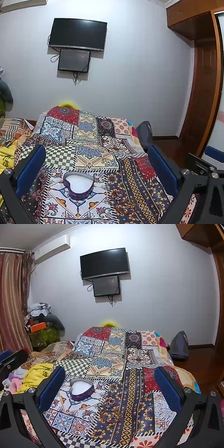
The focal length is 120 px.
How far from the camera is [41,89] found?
4.755ft

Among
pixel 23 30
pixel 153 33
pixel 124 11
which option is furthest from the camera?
pixel 153 33

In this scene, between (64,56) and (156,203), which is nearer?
(156,203)

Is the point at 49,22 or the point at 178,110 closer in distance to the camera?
the point at 49,22

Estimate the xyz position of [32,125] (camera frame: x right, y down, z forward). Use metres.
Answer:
(-0.728, 0.127, 0.942)

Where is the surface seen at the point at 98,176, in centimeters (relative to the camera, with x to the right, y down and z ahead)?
(-4.4, 23.7, 40.6)

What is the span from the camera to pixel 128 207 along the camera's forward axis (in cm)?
28.7

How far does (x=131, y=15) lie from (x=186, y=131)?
2189mm

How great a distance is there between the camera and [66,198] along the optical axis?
10.57 inches

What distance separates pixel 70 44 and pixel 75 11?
0.57m

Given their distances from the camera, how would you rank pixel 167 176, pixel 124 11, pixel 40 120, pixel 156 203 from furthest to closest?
pixel 124 11 > pixel 40 120 > pixel 156 203 > pixel 167 176

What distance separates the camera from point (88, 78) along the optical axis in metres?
1.57

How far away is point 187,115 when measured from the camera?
6.608ft

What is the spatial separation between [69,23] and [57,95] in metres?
1.01

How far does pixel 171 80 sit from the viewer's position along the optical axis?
187.2cm

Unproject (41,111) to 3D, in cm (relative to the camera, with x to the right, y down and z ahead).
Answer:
(-100.2, -0.6, 153.3)

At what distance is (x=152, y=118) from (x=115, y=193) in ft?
5.87

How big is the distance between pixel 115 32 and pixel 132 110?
118.6cm

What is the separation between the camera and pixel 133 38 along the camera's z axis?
5.043 ft

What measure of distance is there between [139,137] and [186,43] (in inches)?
78.98

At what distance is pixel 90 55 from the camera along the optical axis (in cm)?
148.4

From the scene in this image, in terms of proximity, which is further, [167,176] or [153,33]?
[153,33]

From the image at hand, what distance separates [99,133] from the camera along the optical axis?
33.95 inches
